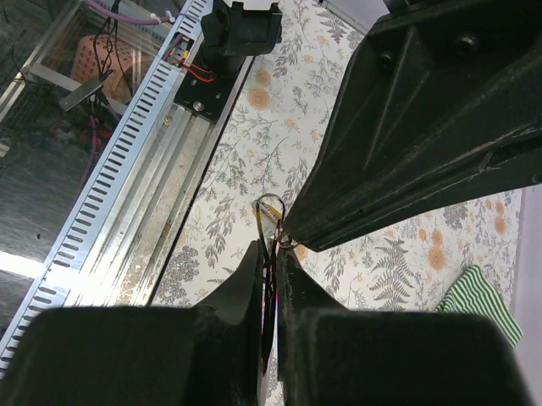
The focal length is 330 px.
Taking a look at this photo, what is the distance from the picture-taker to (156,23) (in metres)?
0.487

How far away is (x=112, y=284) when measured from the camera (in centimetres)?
41.5

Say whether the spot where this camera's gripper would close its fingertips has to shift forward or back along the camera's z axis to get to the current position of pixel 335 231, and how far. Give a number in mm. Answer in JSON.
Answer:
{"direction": "back", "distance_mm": 35}

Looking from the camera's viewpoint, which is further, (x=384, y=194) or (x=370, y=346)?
(x=384, y=194)

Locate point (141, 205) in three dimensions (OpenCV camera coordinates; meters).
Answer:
(-0.177, -0.001, 0.444)

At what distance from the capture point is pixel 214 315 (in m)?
0.036

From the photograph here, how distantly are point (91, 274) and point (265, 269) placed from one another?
37.6cm

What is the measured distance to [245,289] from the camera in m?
0.091

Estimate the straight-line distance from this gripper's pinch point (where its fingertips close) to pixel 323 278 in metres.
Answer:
0.406

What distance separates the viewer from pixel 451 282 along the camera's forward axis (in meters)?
0.647

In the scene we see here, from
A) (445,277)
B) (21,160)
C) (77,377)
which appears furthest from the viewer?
(445,277)

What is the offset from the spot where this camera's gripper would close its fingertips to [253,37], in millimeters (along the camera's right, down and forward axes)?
(-24, -227, 255)

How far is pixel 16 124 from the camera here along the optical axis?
0.401 metres

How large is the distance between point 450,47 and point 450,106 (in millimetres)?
22

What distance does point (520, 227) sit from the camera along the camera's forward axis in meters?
0.764

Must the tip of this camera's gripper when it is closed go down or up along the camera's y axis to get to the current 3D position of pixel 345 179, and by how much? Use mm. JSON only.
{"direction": "up", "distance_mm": 28}

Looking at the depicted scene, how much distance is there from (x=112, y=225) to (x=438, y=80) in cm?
41.9

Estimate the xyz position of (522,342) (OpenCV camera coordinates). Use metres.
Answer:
(0.520, 0.285, 0.685)

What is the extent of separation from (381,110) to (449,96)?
0.020 meters

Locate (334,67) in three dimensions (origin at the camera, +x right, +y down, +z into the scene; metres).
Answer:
(0.114, -0.262, 0.618)

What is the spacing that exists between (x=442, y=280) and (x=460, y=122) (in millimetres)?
643

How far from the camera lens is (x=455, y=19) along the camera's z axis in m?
0.094

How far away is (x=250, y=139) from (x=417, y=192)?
44.3 cm

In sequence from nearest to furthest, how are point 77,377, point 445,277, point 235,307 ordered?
point 77,377 → point 235,307 → point 445,277

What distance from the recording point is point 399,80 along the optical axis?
0.344 feet

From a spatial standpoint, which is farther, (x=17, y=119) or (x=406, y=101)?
(x=17, y=119)

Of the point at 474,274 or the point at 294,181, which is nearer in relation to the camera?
the point at 294,181
